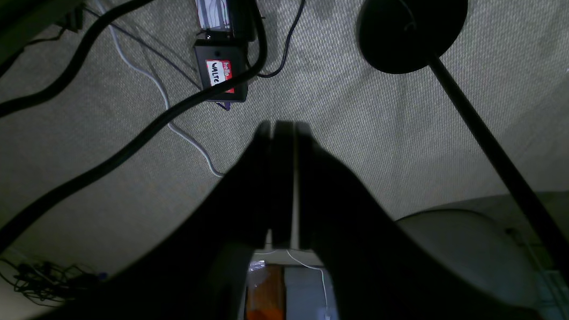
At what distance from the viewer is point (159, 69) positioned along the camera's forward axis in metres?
0.478

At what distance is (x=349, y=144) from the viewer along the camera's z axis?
0.589 m

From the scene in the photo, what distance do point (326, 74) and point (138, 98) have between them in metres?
0.327

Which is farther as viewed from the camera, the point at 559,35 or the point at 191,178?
the point at 191,178

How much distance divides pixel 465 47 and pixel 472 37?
1.5cm

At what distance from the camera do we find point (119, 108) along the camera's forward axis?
0.530 m

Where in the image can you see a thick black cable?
[109, 164]

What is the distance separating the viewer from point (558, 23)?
41.9 centimetres

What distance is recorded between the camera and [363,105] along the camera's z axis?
52.8cm

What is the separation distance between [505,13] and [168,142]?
1.940 ft

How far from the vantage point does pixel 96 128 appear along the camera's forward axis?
56.1 cm

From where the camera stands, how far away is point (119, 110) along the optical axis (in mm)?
533

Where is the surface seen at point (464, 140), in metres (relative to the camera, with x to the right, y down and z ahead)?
(0.361, -0.040, 0.584)

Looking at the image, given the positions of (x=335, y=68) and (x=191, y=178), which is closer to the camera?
(x=335, y=68)

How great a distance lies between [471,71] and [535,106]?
16.4 centimetres

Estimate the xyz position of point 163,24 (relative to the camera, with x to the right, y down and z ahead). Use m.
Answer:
(-0.174, -0.195, 0.428)

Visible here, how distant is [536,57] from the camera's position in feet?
1.494
